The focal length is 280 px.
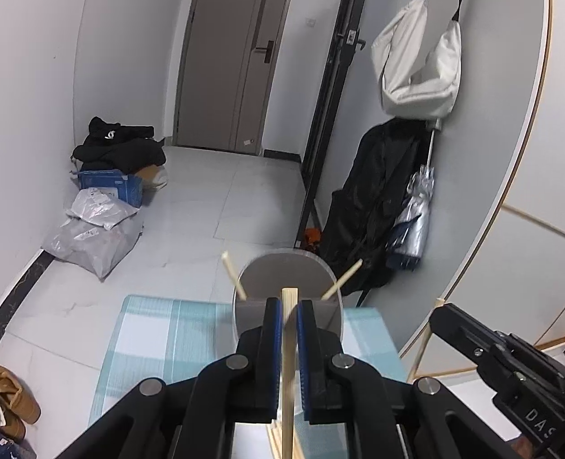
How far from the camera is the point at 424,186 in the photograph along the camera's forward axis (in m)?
0.521

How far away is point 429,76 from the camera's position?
441 millimetres

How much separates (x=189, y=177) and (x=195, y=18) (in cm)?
150.1

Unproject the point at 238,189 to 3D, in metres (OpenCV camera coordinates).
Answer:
(-0.294, -0.268, 1.841)

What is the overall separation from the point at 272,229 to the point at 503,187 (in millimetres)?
1219

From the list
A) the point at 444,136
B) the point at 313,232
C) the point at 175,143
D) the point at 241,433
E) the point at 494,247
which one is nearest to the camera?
the point at 241,433

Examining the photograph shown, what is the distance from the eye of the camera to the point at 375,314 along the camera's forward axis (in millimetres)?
473

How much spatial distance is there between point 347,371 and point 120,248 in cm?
116.0

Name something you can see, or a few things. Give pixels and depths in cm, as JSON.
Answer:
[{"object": "blue checked cloth", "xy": [161, 338], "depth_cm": 34.9}, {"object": "black bag", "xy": [372, 204], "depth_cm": 56.6}, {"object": "blue box", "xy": [112, 186], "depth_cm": 113.8}, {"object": "umbrella", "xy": [415, 213], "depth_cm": 51.7}, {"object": "grey holder", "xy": [287, 280], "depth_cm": 29.6}]

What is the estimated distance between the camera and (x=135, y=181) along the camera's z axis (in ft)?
4.076

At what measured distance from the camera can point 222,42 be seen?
1998 millimetres

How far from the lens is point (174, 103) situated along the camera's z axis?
2.231 meters

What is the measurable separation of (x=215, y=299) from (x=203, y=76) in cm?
207.2

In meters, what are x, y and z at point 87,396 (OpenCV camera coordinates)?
(-0.556, 0.464, 0.530)

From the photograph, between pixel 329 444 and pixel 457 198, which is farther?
pixel 457 198

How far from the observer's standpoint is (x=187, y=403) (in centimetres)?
7.0

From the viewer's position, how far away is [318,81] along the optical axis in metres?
2.220

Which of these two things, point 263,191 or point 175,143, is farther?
point 175,143
